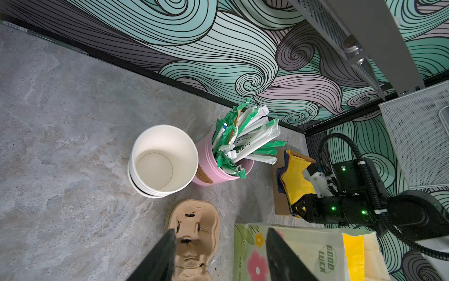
How far are the gripper fingertips from the paper cup near x=164, y=153 in mm? Answer: 220 mm
